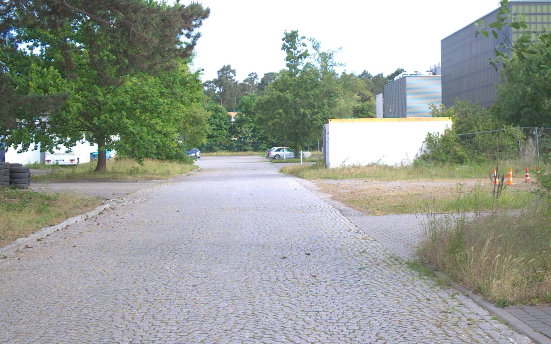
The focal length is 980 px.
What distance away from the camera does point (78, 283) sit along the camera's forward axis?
11.5 metres

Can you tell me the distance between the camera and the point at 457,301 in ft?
33.6

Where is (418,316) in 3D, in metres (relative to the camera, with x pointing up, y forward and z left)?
(-1.37, 9.17, -1.35)

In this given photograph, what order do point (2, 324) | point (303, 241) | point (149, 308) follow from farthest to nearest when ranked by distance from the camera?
point (303, 241) → point (149, 308) → point (2, 324)

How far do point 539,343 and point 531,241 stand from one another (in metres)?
2.73

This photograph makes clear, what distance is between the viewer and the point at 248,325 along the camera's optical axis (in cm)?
861

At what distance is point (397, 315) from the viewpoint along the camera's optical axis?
924 cm

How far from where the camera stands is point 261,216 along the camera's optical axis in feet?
71.0

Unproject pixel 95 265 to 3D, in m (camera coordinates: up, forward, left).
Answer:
(-1.30, 13.35, 2.42)

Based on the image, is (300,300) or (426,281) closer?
(300,300)

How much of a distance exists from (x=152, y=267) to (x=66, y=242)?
4.84 meters

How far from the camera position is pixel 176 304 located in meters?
9.69

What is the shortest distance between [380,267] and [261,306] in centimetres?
335

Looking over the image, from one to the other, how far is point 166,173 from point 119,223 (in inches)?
1214

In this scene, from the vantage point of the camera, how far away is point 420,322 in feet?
29.1

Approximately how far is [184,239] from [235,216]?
5.23 meters

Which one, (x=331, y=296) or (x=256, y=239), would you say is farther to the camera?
(x=256, y=239)

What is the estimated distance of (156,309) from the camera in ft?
31.2

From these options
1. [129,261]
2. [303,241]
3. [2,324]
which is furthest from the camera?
[303,241]

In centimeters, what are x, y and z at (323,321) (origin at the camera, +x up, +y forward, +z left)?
(-136, 882, -45)

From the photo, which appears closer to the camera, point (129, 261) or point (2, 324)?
point (2, 324)

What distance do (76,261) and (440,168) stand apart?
33.3 m

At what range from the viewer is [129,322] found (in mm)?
8832
